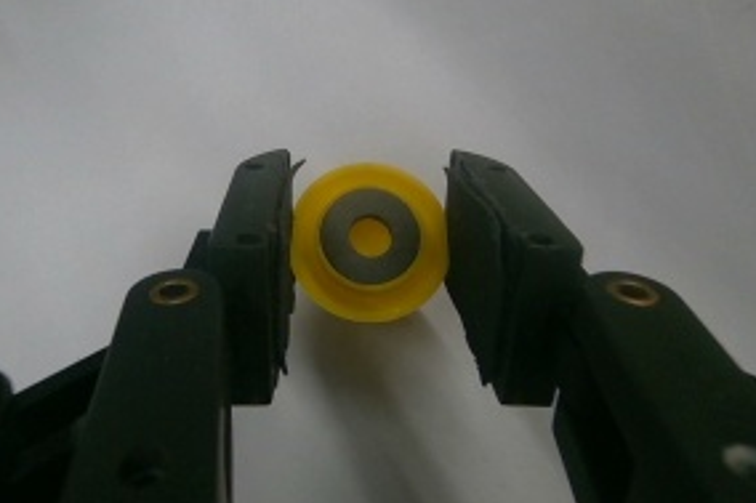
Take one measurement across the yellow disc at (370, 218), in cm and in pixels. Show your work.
Physical span ≈ 2.4 cm
Edges: (370, 163), (370, 320)
Span in the image = 320 - 163 = 157 px
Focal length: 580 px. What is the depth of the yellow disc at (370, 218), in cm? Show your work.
Depth = focal length × physical span / span in the image = 580 × 2.4 / 157 = 8.9 cm
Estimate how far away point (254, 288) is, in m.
0.072
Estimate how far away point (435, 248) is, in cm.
8.7
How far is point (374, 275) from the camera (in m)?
0.086
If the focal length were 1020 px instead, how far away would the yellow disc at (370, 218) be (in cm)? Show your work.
Depth = focal length × physical span / span in the image = 1020 × 2.4 / 157 = 15.6 cm
